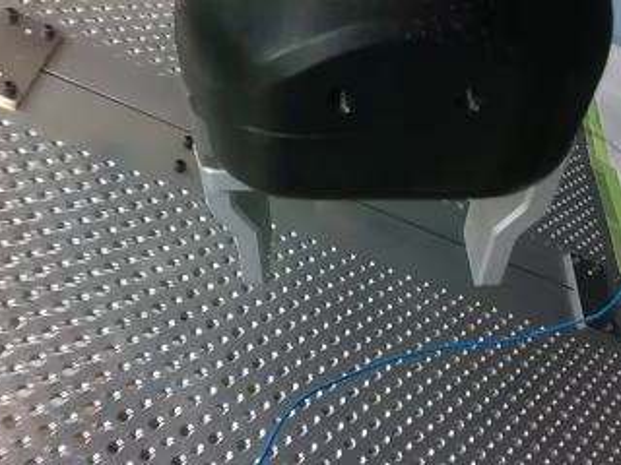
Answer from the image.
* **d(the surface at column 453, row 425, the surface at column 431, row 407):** 0.9 inches
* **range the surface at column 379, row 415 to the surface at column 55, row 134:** 13.1 inches
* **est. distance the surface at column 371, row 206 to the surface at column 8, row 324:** 13.2 inches
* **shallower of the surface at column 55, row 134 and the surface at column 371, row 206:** the surface at column 55, row 134
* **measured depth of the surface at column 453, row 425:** 18.8 inches
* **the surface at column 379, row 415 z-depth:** 17.8 inches
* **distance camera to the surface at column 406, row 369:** 19.3 inches
